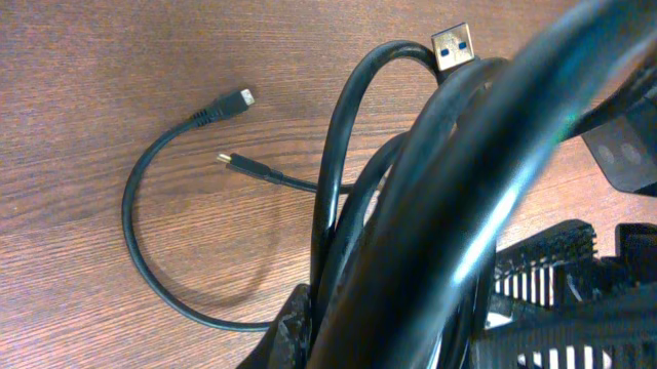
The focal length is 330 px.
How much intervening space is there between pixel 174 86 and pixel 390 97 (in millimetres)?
180

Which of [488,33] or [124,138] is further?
[488,33]

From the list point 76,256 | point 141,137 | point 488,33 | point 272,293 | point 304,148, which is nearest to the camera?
point 76,256

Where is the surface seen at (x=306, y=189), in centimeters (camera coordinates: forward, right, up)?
(25.9, -1.8, -0.3)

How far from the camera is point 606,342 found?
10.7cm

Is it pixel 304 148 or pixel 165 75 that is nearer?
pixel 165 75

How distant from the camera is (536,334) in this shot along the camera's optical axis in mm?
115

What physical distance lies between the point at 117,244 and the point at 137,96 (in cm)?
9.5

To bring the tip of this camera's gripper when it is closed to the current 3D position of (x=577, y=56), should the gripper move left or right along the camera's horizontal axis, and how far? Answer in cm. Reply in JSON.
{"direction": "right", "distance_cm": 3.6}

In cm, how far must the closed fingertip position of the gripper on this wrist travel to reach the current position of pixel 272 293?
15.7

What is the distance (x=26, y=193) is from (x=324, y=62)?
21.9 centimetres

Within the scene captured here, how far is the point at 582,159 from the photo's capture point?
432mm

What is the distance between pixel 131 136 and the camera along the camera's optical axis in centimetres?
21.1

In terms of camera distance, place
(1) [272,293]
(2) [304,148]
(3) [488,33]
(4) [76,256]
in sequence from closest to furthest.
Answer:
(4) [76,256]
(1) [272,293]
(2) [304,148]
(3) [488,33]

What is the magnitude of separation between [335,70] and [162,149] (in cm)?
15.0

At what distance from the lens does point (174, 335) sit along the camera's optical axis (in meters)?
0.211

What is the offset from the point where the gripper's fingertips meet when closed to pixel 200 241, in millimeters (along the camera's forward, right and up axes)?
(128, -85, -4)

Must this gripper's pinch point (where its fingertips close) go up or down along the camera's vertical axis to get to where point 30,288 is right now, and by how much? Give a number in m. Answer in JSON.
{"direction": "down", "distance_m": 0.024}

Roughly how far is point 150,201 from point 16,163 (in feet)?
0.231

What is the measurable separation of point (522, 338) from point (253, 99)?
0.215 m

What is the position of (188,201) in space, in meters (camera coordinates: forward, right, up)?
(0.222, -0.094, -0.011)

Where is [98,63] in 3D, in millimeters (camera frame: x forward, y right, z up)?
(207, -145, 77)

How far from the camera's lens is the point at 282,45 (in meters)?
0.263

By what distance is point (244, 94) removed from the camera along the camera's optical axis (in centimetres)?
24.4

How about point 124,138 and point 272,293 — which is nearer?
point 124,138

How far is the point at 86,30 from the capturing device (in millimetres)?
206

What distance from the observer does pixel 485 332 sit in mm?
124
